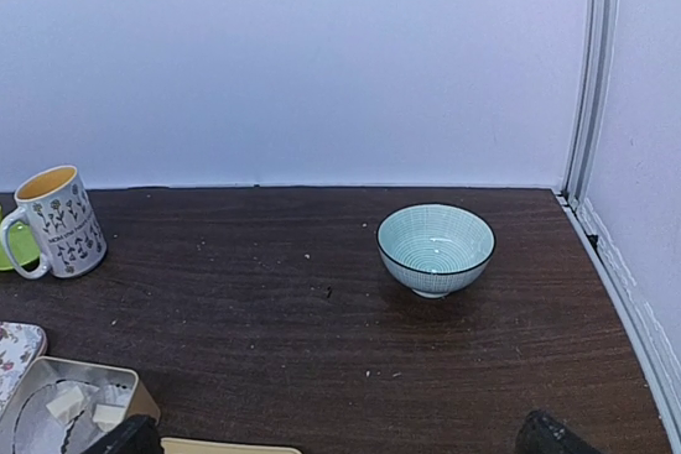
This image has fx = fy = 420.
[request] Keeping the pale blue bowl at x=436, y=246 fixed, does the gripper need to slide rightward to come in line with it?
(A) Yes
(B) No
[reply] A
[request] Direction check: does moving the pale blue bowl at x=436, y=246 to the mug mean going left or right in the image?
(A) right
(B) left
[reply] B
